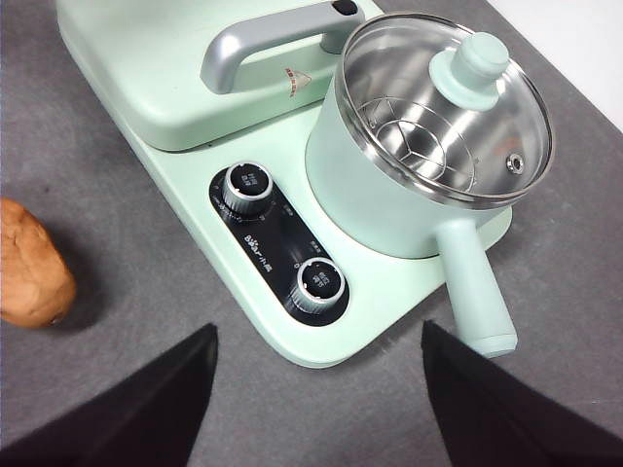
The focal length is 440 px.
Q: Find which of the lid located at x=455, y=126 and the potato is closer to the robot's fingertips.
A: The potato
Q: Is the tool tip left of the knob located at x=247, y=187?
A: Nope
Q: tcp to the knob located at x=247, y=187 along the approach axis, how far
Answer in m.
A: Roughly 0.188m
